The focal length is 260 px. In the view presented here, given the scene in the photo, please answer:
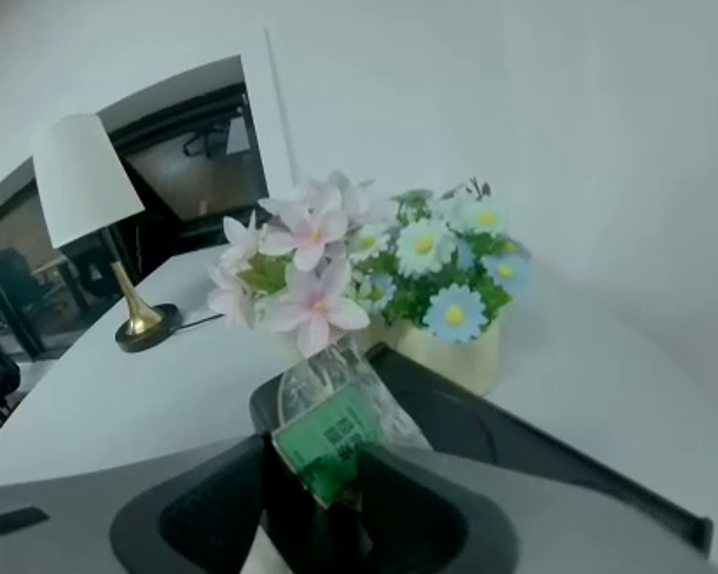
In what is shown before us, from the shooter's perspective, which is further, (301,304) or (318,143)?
(318,143)

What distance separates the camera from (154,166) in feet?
3.358

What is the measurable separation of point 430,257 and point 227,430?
0.241 m

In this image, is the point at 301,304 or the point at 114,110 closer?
the point at 301,304

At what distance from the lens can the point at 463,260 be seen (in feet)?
0.598

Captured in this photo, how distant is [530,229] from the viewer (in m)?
0.606

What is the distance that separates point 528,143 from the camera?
0.520 m

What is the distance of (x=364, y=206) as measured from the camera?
219mm

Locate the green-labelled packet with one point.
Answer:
(339, 433)

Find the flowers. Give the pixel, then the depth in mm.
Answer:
(355, 264), 187 mm

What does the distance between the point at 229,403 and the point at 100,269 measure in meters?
2.507

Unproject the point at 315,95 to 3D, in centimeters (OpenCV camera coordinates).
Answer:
(-11.7, -61.0, 73.8)

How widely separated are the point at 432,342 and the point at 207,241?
73.45 inches

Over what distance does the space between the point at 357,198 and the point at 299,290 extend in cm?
10.0

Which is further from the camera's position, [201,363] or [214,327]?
[214,327]

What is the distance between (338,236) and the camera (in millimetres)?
181

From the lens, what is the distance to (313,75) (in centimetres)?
70.9

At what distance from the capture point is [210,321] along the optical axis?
40.0 centimetres

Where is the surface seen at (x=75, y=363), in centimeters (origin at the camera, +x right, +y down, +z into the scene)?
(-51.0, 13.1, 30.2)
